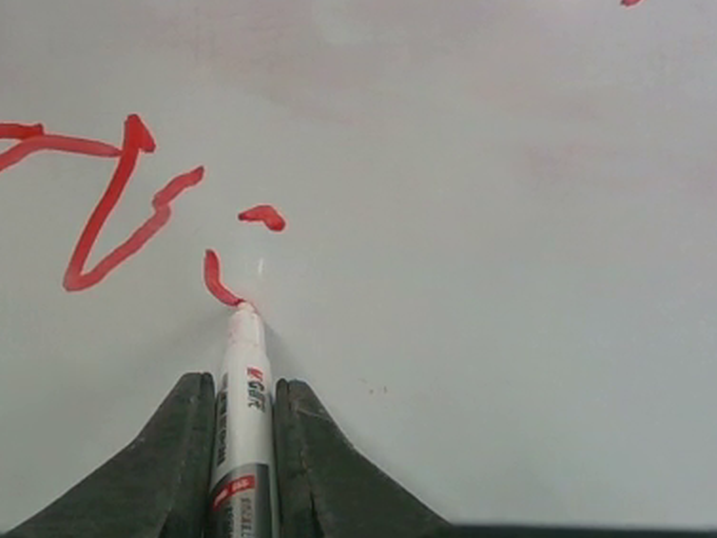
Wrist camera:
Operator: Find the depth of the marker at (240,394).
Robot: 13.4 centimetres
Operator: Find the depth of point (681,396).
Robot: 19.3 centimetres
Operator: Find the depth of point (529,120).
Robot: 17.3 centimetres
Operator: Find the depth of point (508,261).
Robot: 18.0 centimetres
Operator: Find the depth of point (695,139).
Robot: 17.8 centimetres
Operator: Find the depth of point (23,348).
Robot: 17.4 centimetres
